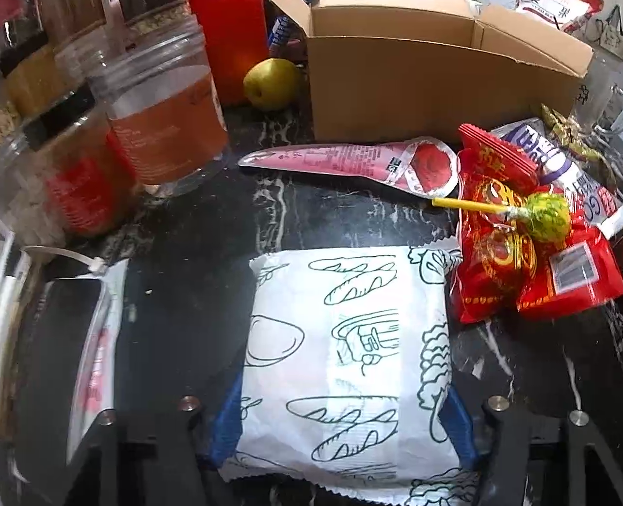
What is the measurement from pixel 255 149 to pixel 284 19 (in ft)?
0.791

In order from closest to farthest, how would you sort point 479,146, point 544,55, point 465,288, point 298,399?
point 298,399
point 465,288
point 479,146
point 544,55

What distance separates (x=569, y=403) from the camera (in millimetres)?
88

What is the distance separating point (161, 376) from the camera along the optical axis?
12.3 centimetres

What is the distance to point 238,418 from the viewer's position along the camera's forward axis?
0.252 feet

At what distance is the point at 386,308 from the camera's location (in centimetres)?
9.2

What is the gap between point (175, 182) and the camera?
195mm

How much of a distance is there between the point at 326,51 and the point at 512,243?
0.157m

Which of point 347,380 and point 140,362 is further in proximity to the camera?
point 140,362

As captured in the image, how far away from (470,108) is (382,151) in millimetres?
81

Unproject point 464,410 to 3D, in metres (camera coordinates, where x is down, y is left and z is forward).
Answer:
(0.045, -0.043, 0.068)

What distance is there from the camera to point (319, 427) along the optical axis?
0.074 meters

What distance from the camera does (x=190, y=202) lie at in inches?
7.78

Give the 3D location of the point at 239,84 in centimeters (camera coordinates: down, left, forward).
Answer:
(-17.5, 7.9, 26.9)

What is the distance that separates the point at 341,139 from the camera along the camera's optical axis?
0.217 meters

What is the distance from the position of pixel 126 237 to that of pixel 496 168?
0.786ft

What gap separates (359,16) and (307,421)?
1.416 feet

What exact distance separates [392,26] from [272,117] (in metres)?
0.235

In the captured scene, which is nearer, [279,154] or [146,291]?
[146,291]

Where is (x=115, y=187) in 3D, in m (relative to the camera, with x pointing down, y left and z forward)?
(-0.049, 0.144, 0.180)

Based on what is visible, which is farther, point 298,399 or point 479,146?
point 479,146

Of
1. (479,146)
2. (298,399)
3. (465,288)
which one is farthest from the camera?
(479,146)

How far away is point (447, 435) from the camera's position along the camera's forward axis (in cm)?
6.8
